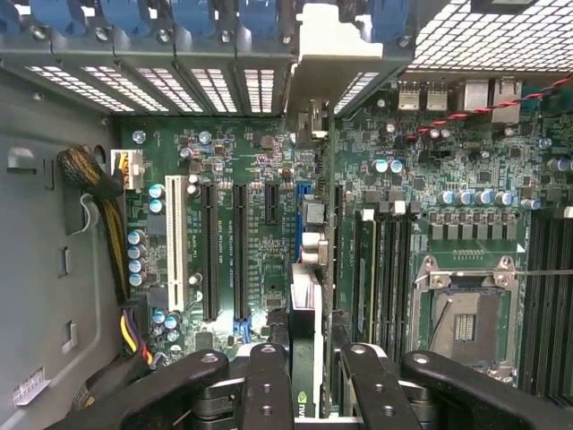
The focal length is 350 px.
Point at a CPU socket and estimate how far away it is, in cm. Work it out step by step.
Position in the image: (465, 318)
Endpoints: (413, 317), (516, 320)
Apparent size = √((516 − 413)² + (320 − 317)²) = 103 px
Real size ≈ 7.6 cm
Distance = focal length × real size ÷ apparent size = 350 × 7.6 ÷ 103 = 25.8 cm
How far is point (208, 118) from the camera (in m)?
0.225
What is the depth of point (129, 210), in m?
0.226
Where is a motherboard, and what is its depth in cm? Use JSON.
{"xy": [243, 269], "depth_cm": 23.3}
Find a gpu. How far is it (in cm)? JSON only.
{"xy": [305, 313], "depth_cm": 12.7}
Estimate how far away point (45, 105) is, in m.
0.155
